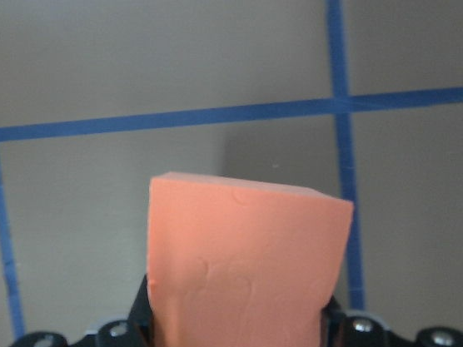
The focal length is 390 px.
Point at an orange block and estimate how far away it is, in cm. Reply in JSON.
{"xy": [245, 254], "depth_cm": 13.6}
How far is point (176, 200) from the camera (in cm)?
13.3
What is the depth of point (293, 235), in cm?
13.4
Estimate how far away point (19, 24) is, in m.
0.273
